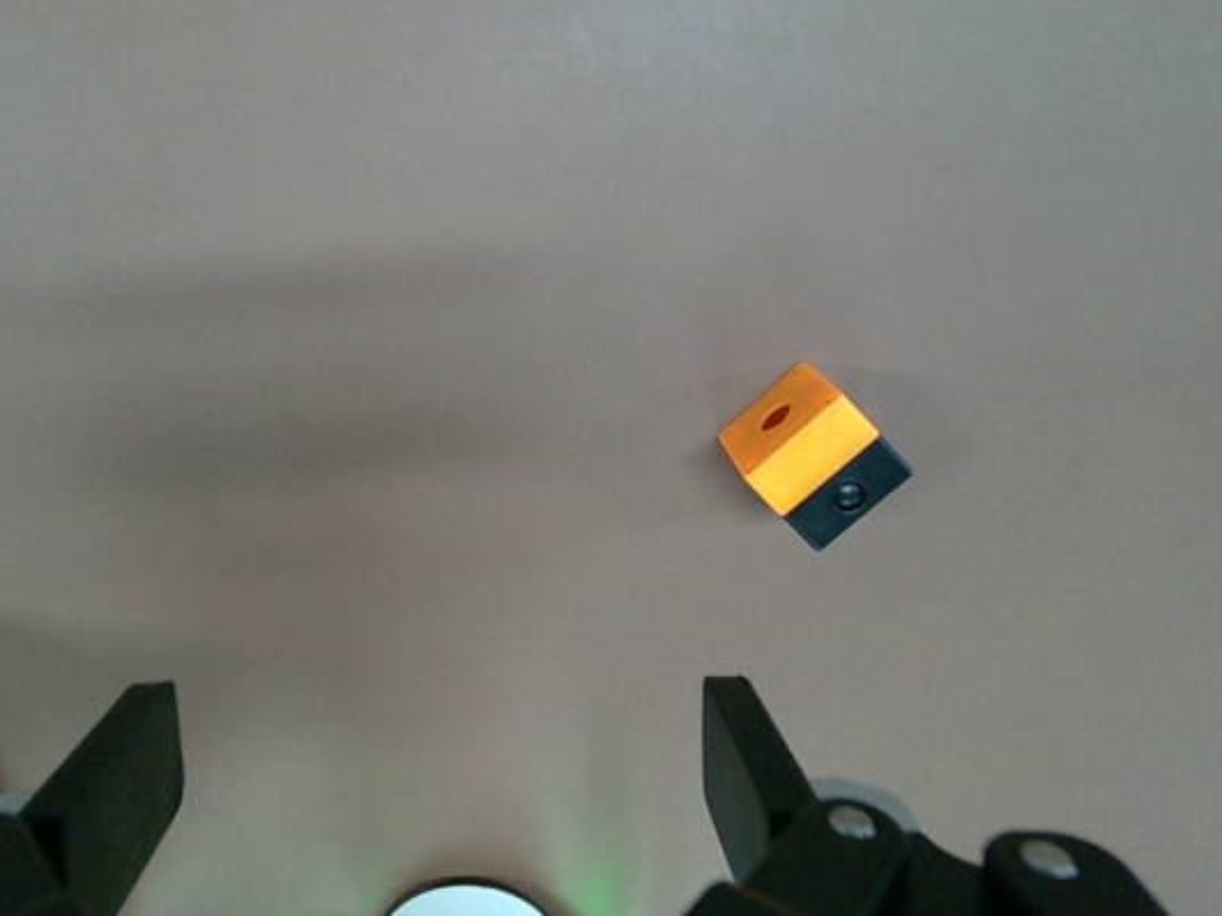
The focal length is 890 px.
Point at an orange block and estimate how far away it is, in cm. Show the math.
Pixel: (799, 431)
Edge pixels: (746, 480), (844, 396)
Span in pixels = √((844 − 746)² + (480 − 396)²) = 129 px
Actual span ≈ 7.0 cm
Distance from the camera = focal length × actual span ÷ span in pixels = 890 × 7.0 ÷ 129 = 48.3 cm
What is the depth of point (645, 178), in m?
0.523
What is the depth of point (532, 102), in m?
0.513
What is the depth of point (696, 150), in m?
0.518
